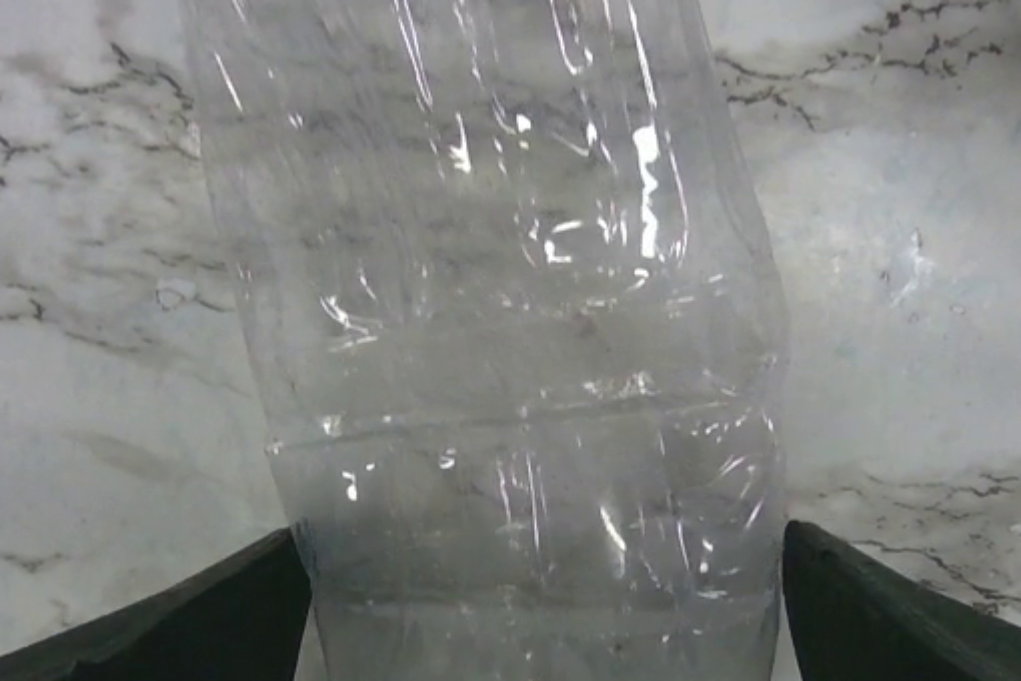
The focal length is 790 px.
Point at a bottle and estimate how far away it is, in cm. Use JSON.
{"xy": [489, 223], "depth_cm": 14.3}
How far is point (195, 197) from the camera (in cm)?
14.0
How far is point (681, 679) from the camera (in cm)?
15.9
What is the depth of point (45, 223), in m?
0.141
